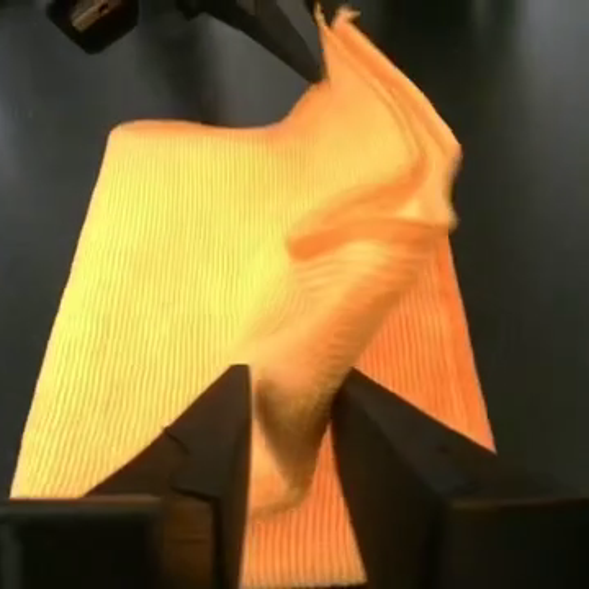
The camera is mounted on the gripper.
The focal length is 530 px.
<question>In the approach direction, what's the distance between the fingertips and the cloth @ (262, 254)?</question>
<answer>9.4 cm</answer>
